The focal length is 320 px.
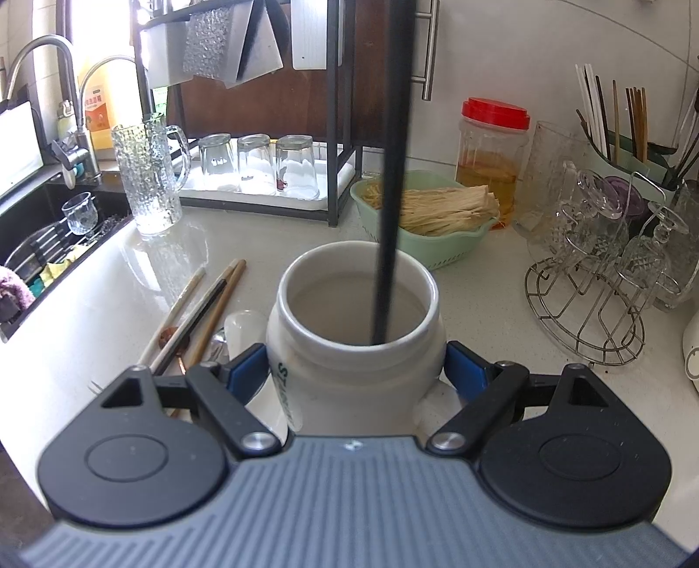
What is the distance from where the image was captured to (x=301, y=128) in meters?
0.426

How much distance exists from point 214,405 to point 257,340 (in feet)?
0.598

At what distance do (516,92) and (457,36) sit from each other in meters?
0.117

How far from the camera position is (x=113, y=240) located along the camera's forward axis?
375 millimetres

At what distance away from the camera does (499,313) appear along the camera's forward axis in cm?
29.0

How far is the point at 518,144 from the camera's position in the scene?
34.9cm

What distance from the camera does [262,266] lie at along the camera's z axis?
339 mm

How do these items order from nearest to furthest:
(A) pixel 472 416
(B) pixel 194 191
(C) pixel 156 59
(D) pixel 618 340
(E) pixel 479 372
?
(A) pixel 472 416 → (E) pixel 479 372 → (D) pixel 618 340 → (C) pixel 156 59 → (B) pixel 194 191

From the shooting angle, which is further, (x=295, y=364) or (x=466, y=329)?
(x=466, y=329)

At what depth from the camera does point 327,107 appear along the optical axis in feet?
1.026

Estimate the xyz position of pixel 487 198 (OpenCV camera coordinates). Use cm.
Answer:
(12.8, -6.7, 28.5)

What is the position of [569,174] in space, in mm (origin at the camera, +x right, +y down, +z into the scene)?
(250, -108, 303)

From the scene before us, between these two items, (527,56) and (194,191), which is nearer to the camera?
(527,56)

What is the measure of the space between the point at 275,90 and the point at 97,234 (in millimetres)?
437

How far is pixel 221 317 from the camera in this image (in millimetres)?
278

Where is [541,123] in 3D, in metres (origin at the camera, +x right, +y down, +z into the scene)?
(0.272, -0.211, 0.378)

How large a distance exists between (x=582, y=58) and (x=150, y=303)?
0.638m

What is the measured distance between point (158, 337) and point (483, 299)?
1.031 feet

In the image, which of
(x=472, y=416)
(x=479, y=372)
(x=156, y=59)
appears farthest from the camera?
(x=156, y=59)

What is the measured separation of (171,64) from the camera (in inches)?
12.43

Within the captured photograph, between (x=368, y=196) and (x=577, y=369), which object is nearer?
(x=577, y=369)

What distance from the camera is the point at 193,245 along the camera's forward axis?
1.204 feet

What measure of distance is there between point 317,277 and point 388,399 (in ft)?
0.193
